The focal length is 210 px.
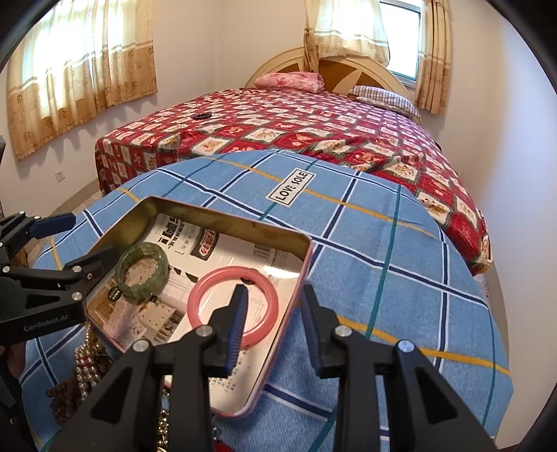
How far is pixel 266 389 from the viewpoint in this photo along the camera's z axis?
12.8 cm

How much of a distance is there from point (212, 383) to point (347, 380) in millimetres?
119

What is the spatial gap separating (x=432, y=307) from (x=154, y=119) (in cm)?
119.0

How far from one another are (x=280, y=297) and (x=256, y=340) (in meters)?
0.05

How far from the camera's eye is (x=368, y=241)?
0.23 metres

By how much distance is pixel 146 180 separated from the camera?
31.7cm

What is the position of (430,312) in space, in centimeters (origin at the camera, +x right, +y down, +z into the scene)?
(15.6, 7.4, 15.7)

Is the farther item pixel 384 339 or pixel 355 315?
pixel 355 315

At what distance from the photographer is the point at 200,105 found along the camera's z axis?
101.6cm

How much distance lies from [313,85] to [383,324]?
199.0cm

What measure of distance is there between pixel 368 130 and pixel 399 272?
2.243ft

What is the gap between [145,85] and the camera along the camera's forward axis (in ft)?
4.54

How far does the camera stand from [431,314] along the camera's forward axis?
0.16m

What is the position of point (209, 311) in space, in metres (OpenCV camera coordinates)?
(-0.055, 0.064, 0.173)

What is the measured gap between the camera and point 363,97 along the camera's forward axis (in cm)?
139.3

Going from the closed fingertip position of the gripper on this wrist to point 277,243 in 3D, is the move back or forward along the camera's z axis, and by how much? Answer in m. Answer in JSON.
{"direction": "forward", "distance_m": 0.072}

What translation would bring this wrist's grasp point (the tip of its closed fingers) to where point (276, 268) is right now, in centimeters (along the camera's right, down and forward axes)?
(0.3, -0.6, 7.6)

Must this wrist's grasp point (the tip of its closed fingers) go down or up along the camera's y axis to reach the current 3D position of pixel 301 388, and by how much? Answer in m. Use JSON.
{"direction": "down", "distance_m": 0.074}

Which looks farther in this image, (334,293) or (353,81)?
(353,81)

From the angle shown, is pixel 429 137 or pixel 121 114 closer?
pixel 429 137

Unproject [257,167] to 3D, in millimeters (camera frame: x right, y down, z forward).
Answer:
(-24, -114, 337)

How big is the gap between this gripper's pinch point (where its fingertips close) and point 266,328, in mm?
46

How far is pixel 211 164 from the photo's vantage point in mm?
350

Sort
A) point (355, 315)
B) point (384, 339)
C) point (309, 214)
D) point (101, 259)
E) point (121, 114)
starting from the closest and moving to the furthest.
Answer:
point (101, 259) → point (384, 339) → point (355, 315) → point (309, 214) → point (121, 114)

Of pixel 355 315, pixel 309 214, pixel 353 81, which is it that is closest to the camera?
pixel 355 315

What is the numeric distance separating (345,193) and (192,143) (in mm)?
427

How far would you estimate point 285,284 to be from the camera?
0.634ft
